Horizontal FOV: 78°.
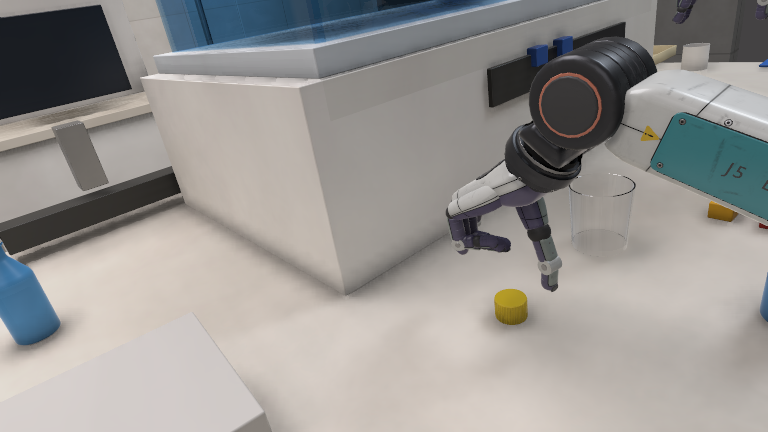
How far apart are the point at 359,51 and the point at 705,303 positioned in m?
0.486

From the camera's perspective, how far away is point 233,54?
27.02 inches

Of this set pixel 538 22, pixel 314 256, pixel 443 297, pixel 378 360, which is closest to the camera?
pixel 378 360

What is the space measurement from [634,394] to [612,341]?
71mm

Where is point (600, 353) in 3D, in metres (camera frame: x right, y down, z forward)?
(0.218, 0.138, 0.480)

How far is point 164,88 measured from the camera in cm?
86.5

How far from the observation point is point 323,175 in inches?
22.52

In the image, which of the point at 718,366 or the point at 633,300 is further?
the point at 633,300

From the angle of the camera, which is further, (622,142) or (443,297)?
(443,297)

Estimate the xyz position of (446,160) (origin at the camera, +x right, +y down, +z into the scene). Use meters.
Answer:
(0.094, -0.083, 0.714)

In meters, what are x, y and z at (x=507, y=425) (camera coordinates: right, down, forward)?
(0.109, 0.185, 0.420)

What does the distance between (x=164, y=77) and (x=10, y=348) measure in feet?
1.641

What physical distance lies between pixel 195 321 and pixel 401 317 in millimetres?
237

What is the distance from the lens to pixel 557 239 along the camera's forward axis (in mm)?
690

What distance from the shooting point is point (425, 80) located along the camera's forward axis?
64.8 cm

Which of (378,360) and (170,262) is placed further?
(170,262)

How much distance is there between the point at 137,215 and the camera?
41.48 inches

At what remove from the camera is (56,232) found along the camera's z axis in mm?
928

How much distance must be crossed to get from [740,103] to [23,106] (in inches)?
41.21

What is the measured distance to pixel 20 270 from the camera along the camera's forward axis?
631 millimetres

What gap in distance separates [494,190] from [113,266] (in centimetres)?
71.4

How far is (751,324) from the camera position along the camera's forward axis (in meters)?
0.484

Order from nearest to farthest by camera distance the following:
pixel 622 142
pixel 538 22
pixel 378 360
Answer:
pixel 622 142
pixel 378 360
pixel 538 22
